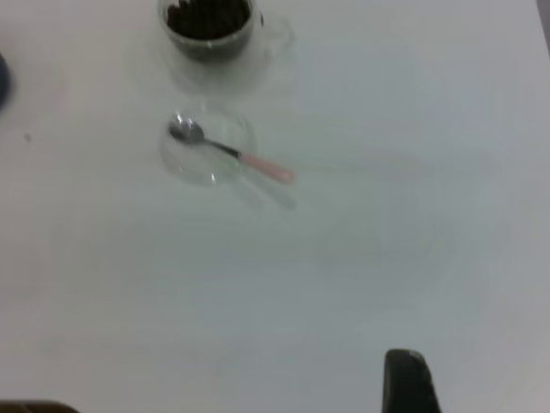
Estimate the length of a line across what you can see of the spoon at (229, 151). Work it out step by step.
True size ≈ 12.8 cm
Edges: (170, 122), (290, 182)
Size in the image = √((290 - 170)² + (182 - 122)²) = 134 px
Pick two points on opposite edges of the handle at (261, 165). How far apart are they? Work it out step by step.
True size ≈ 5.6 cm
Edges: (239, 155), (293, 180)
Size in the image = √((293 - 239)² + (180 - 155)²) = 60 px
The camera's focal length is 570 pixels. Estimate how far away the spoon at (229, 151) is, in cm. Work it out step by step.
Distance = focal length · true size / size in the image = 570 · 12.8 / 134 = 54.4 cm
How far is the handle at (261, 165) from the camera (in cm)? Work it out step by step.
Distance = focal length · true size / size in the image = 570 · 5.6 / 60 = 53.2 cm
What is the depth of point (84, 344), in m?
0.455
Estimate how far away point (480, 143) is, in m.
0.541
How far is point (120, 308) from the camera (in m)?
0.468
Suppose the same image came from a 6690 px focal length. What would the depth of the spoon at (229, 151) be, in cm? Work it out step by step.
Distance = focal length · true size / size in the image = 6690 · 12.8 / 134 = 639.0 cm
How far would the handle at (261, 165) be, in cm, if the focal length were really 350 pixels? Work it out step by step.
Distance = focal length · true size / size in the image = 350 · 5.6 / 60 = 32.7 cm
